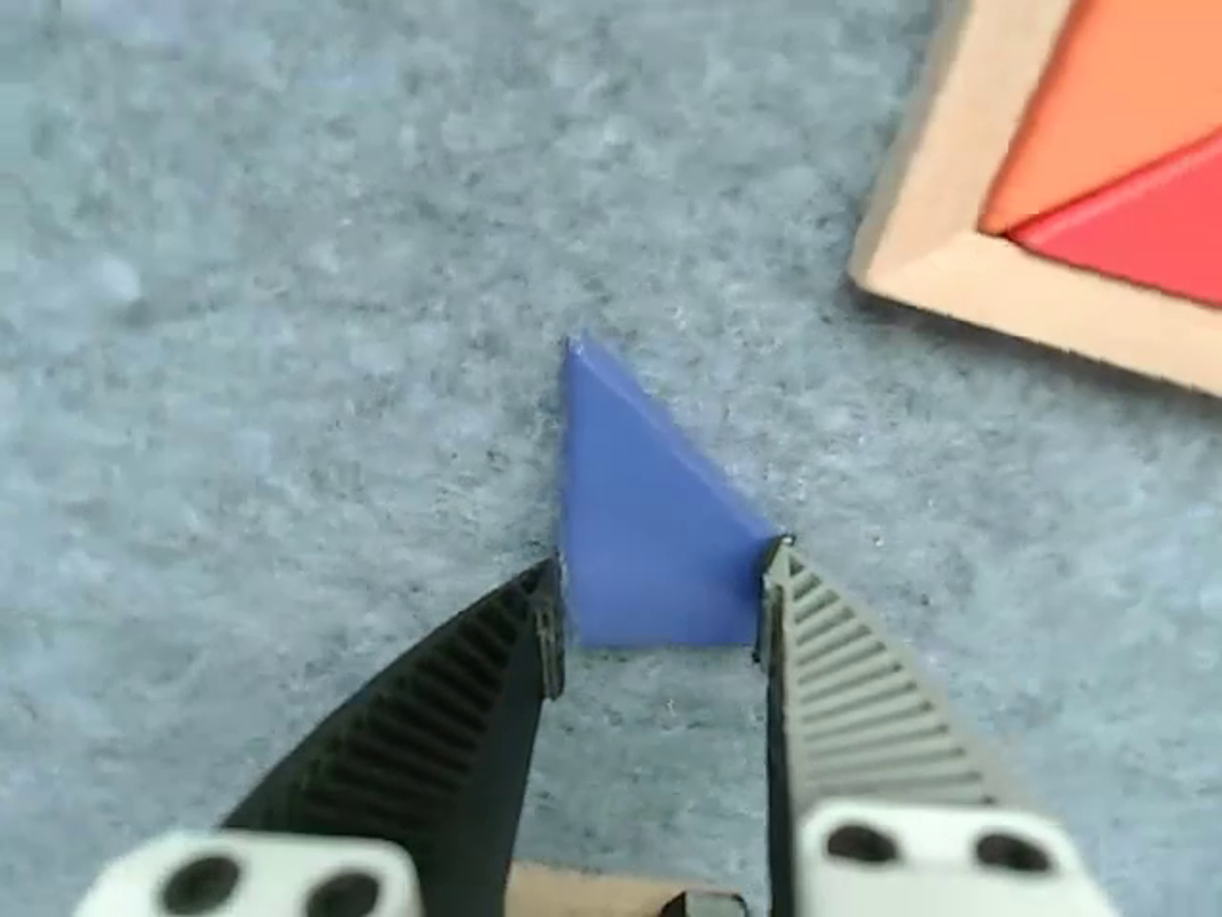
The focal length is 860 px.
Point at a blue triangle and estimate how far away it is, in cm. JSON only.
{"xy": [642, 505], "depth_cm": 12.0}
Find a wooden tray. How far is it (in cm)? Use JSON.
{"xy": [934, 193], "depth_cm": 9.7}
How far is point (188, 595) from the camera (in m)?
0.136
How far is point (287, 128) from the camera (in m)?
0.103
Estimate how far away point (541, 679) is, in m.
0.120
